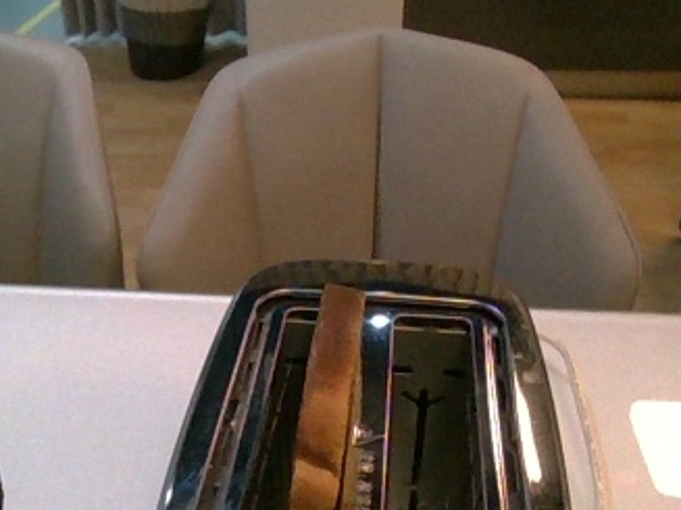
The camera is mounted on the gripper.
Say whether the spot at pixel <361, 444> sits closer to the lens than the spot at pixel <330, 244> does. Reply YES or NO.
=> YES.
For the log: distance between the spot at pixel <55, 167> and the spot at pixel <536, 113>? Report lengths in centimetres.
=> 51.7
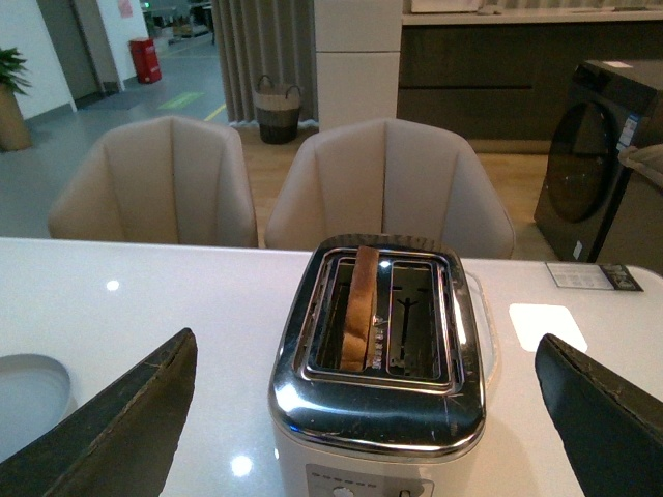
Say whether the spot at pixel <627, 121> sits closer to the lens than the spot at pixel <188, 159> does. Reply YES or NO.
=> NO.
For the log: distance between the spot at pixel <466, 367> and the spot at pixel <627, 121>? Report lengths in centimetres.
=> 173.7
